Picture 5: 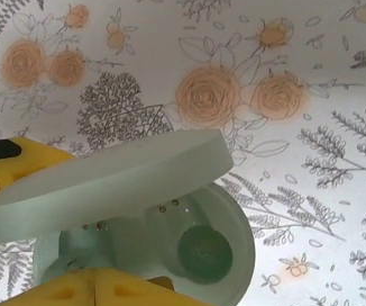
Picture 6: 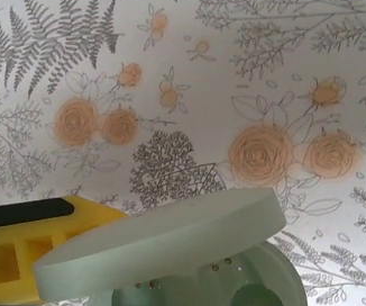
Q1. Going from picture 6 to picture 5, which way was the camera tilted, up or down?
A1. down

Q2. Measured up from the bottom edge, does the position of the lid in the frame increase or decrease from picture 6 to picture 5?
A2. increase

